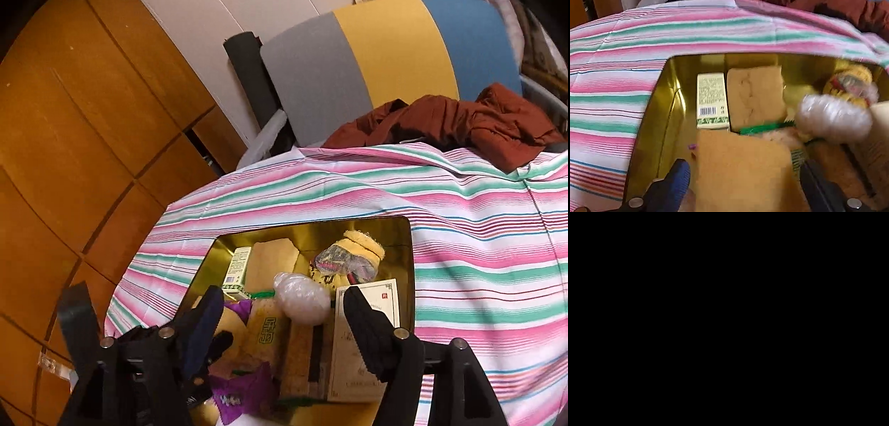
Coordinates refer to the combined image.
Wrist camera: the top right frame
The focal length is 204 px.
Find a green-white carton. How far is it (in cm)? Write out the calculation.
Pixel: (711, 98)
Edge pixels: (696, 101), (727, 101)
Span in the image = 727 - 696 = 31 px
Physical span ≈ 3.0 cm
Depth = focal length × physical span / span in the image = 204 × 3.0 / 31 = 19.7 cm
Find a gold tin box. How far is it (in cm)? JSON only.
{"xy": [656, 128], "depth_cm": 18.0}
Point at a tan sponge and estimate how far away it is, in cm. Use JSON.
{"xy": [755, 95], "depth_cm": 20.4}
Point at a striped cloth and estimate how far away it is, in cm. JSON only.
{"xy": [583, 81], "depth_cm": 25.0}
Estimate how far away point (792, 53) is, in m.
0.224
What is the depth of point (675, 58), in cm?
21.2
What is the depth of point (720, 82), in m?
0.215
